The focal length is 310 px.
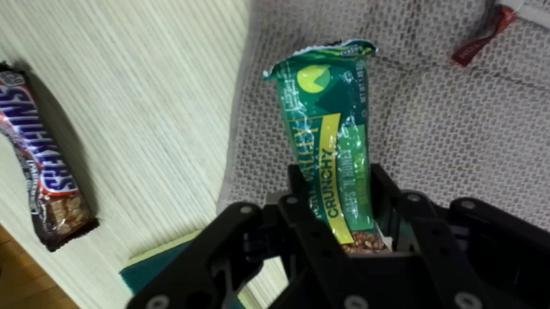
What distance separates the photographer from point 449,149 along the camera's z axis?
21.8cm

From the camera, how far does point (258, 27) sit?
0.176 metres

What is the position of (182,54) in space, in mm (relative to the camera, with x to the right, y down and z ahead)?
(-61, -62, 200)

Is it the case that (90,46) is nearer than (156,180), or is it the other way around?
(90,46)

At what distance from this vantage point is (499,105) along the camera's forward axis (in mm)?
207

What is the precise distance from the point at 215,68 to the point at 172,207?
0.364 feet

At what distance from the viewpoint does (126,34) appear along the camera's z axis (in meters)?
0.196

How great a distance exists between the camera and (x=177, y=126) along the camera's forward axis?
21.7cm

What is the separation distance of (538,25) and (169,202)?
269mm

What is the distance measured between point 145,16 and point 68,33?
0.050 metres

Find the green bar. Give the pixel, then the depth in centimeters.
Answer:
(328, 124), 13.7 centimeters

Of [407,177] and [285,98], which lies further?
[407,177]

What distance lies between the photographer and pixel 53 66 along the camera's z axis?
7.99 inches

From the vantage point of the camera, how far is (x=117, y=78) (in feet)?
0.674

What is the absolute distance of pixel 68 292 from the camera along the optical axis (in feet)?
0.882

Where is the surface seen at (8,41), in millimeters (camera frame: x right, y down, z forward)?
(-169, -69, 198)

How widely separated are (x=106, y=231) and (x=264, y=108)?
160mm

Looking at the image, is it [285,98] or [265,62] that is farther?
[265,62]
